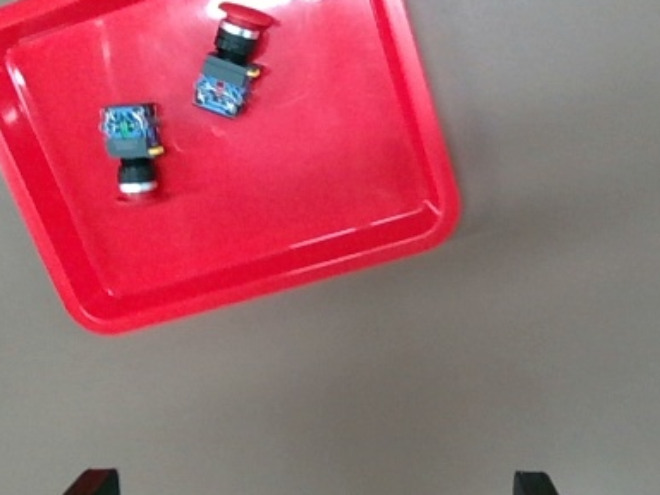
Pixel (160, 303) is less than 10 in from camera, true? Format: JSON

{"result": false}

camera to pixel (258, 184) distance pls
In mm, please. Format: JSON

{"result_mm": 537}

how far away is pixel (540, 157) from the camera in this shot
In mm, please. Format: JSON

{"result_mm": 509}

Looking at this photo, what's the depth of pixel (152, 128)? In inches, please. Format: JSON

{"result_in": 20}

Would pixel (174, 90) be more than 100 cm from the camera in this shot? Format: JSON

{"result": false}

